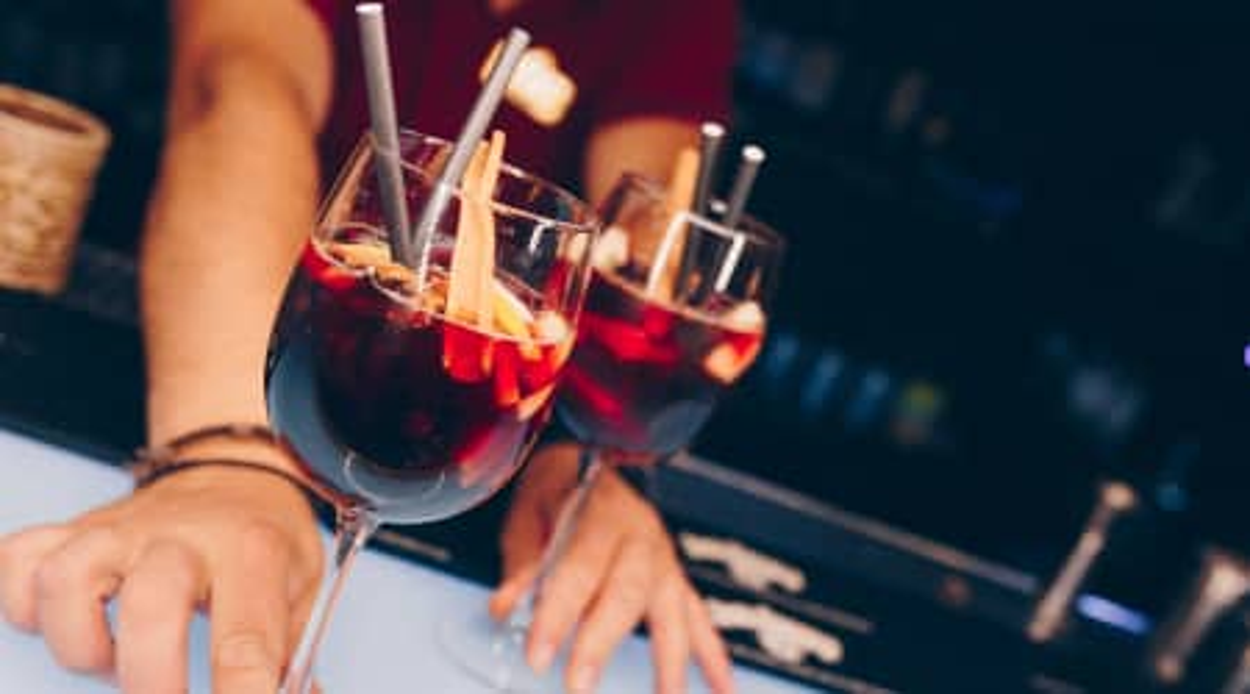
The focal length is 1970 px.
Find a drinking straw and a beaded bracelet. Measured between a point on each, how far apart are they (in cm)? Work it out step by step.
Drinking straw: pixel (468, 145), depth ≈ 62.1 cm
Beaded bracelet: pixel (176, 445), depth ≈ 77.7 cm
Offset across the image ≈ 16.3 cm
Depth offset = 77.7 - 62.1 = 15.6 cm
Straight-line distance = √(offset across the image² + depth offset²) = √(16.3² + 15.6²) = 22.6 cm
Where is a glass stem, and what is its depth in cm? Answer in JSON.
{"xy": [554, 545], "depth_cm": 80.1}
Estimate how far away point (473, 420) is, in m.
0.659
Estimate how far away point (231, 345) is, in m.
0.859
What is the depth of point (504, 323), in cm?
66.0
